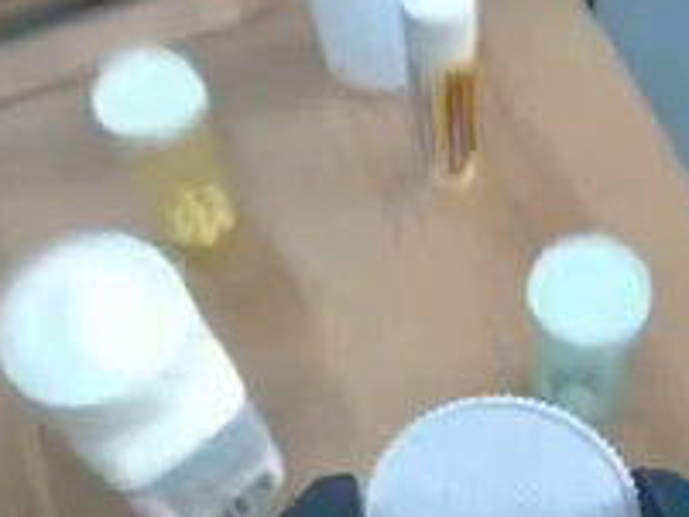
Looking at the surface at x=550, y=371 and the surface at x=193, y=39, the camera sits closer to the surface at x=550, y=371.
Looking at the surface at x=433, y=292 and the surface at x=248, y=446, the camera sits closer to the surface at x=248, y=446.
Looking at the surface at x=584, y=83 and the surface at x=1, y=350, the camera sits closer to the surface at x=1, y=350.
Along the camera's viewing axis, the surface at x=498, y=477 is 4.0in out.
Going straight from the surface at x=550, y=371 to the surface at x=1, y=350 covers 4.9in.
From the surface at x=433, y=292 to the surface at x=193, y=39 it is 5.0in.
